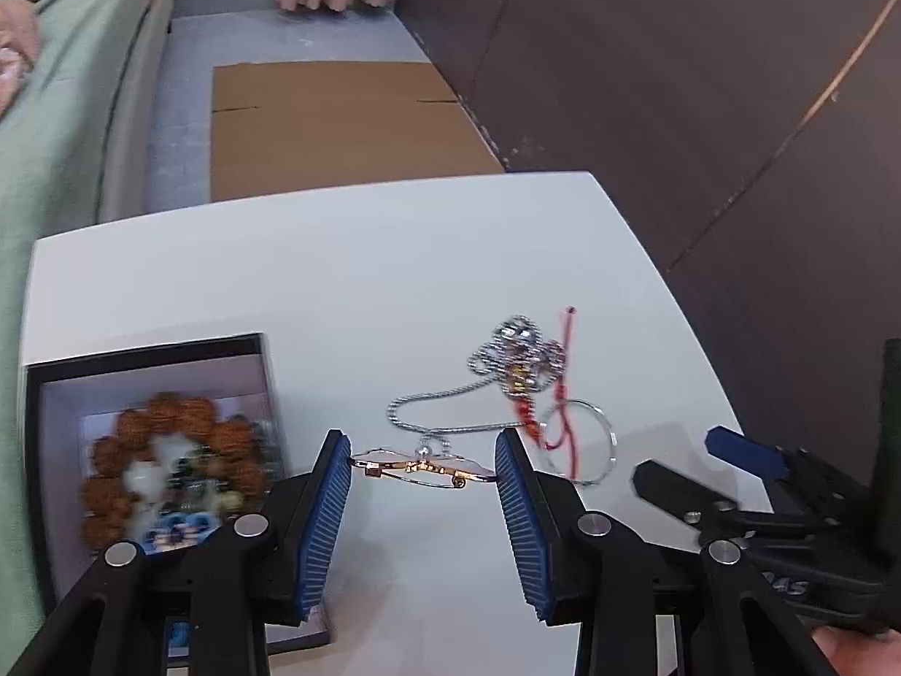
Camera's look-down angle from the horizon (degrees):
57 degrees
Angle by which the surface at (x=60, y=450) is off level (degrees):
90 degrees
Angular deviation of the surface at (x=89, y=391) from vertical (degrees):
0 degrees
